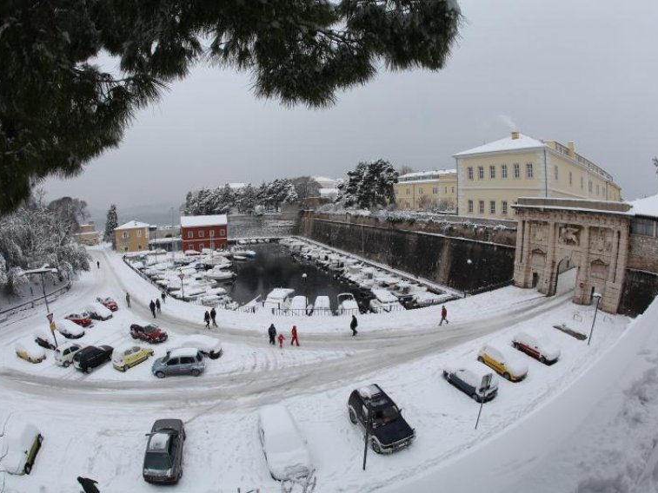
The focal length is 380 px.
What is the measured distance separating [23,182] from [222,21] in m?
2.04

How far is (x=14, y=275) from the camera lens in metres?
22.8

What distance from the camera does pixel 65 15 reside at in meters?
2.64

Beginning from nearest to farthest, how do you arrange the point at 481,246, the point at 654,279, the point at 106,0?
the point at 106,0
the point at 654,279
the point at 481,246

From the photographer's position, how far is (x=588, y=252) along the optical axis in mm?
18168

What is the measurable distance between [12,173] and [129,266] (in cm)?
3915

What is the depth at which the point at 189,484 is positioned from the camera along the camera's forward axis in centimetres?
821

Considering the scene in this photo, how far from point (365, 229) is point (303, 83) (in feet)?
125

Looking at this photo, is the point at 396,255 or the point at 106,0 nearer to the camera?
the point at 106,0

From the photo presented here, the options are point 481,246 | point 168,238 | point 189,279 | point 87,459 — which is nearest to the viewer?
point 87,459

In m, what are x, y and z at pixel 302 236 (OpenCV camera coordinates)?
(-4.44, -1.64, 62.37)

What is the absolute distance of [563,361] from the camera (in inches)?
498

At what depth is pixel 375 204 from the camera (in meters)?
43.9

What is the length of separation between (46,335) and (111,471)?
1072 cm

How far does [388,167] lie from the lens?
43.2m

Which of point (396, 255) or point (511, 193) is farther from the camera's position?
point (396, 255)

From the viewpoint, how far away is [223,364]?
1374 cm

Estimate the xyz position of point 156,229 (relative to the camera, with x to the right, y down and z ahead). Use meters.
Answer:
(-28.69, -2.80, 62.57)

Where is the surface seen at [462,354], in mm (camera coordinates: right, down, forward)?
(4829, 3905, 13605)

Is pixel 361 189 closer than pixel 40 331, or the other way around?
pixel 40 331

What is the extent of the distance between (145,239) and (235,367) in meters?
41.4

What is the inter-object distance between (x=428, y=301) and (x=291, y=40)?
72.1ft

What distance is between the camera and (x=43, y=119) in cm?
292
